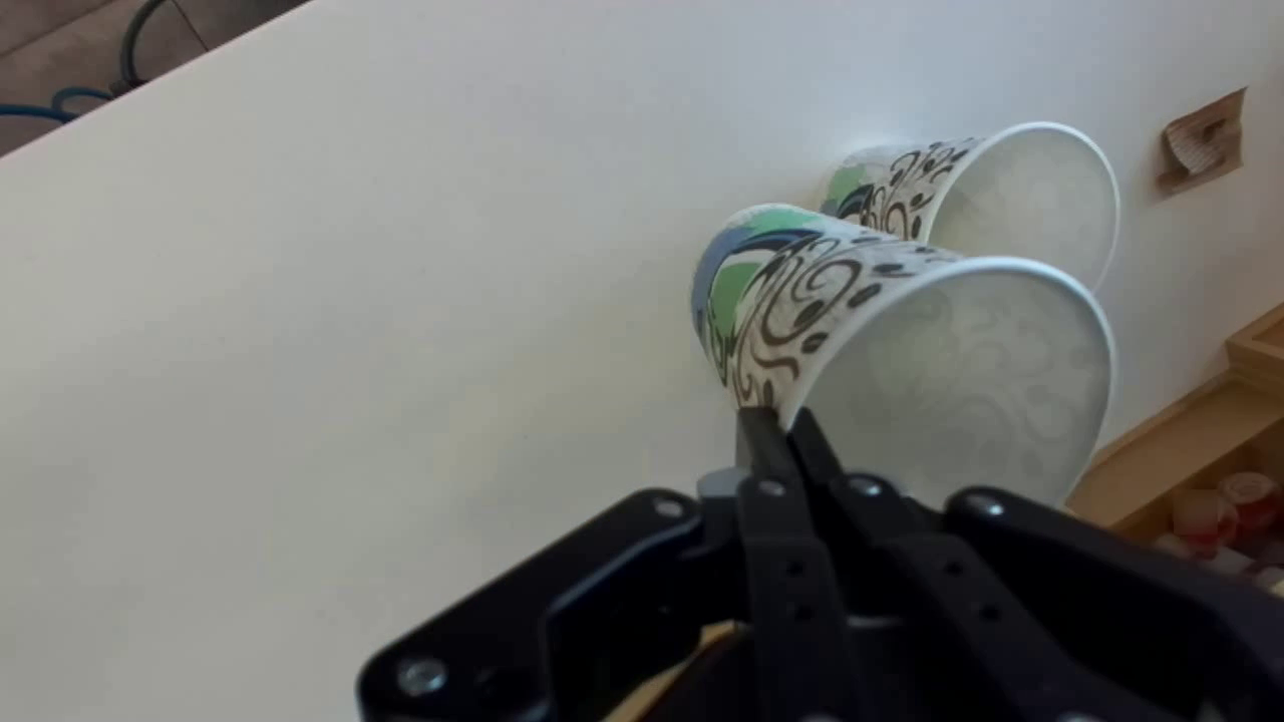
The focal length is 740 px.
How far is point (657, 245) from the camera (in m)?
0.365
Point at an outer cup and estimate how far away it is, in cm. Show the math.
Pixel: (1009, 194)
Edge pixels: (861, 150), (1118, 217)
Size in the image = sqrt((1118 - 861)^2 + (217 - 150)^2) = 266 px
Actual size: about 11.3 cm
Distance = focal length * actual size / size in the image = 740 * 11.3 / 266 = 31.4 cm
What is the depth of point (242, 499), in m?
0.358
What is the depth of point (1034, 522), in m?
0.115
